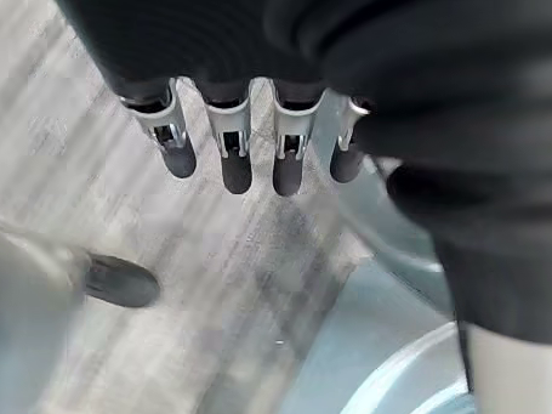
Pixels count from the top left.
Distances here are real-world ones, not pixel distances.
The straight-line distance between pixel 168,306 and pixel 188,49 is 52.0 cm.
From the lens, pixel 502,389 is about 6.9 cm away.
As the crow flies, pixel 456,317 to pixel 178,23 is 7.4 cm.
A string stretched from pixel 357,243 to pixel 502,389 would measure 58.3 cm.
